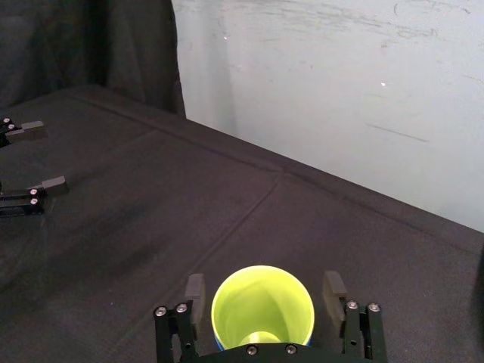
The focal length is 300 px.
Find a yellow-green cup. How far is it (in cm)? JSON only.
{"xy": [261, 305], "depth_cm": 23.4}
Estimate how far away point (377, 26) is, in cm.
52.3
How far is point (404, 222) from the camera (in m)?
0.36
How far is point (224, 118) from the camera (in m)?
0.91
